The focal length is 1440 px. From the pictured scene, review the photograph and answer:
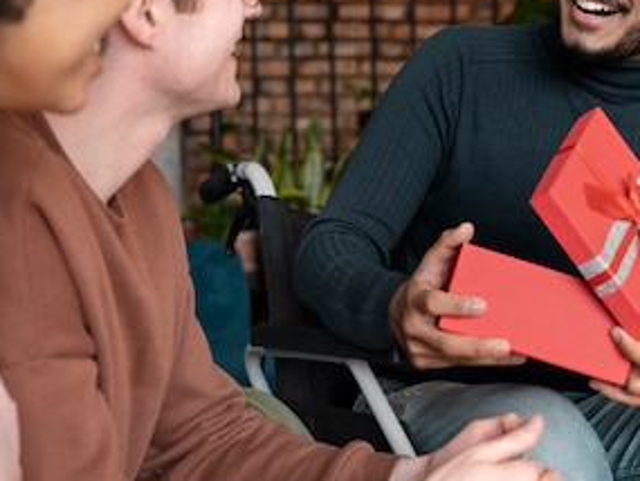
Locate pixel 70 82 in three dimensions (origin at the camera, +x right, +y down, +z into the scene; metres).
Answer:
(-0.13, -0.08, 0.76)

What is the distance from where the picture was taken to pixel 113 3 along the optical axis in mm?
751

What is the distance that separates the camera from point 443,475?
990mm

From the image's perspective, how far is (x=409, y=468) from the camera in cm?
112

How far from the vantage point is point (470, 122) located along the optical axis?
5.65 ft

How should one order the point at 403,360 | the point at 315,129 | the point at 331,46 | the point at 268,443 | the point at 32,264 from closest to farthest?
the point at 32,264, the point at 268,443, the point at 403,360, the point at 315,129, the point at 331,46

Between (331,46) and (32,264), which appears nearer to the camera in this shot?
(32,264)

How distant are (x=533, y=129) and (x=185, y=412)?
68cm

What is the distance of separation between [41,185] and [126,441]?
0.22 meters

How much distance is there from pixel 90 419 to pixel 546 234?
949mm

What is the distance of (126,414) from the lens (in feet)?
3.22

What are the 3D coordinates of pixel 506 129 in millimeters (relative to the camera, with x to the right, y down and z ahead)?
(224, -134, 1719)

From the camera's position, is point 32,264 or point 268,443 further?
point 268,443

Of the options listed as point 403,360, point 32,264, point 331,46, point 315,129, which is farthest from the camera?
point 331,46

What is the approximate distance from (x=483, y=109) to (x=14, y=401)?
101 cm

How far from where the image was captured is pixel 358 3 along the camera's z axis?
626 centimetres

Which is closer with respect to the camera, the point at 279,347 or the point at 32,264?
the point at 32,264

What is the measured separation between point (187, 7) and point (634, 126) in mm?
822

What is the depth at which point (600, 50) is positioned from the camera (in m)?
1.69

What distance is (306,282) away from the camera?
1.63 metres

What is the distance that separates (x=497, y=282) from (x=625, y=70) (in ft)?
1.79

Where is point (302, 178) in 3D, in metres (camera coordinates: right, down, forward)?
(-0.05, -0.18, 4.13)

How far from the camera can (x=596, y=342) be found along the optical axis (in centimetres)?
132
